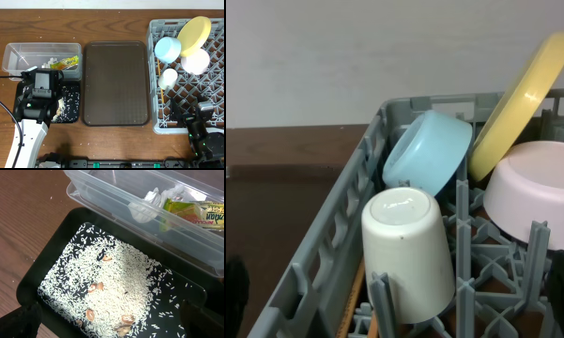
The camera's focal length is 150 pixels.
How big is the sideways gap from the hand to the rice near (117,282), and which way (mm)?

About 15mm to the right.

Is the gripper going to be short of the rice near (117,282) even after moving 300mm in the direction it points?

no

